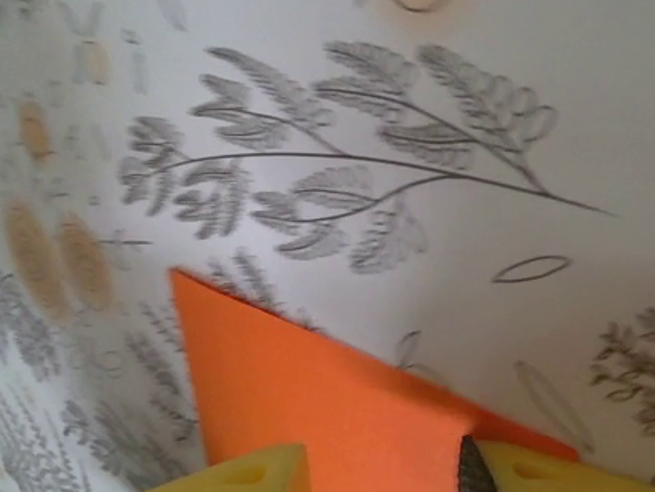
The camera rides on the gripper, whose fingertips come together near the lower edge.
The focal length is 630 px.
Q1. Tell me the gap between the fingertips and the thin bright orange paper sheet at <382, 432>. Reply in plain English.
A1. The gap between the jaw tips and the thin bright orange paper sheet at <382, 432> is about 0.013 m.

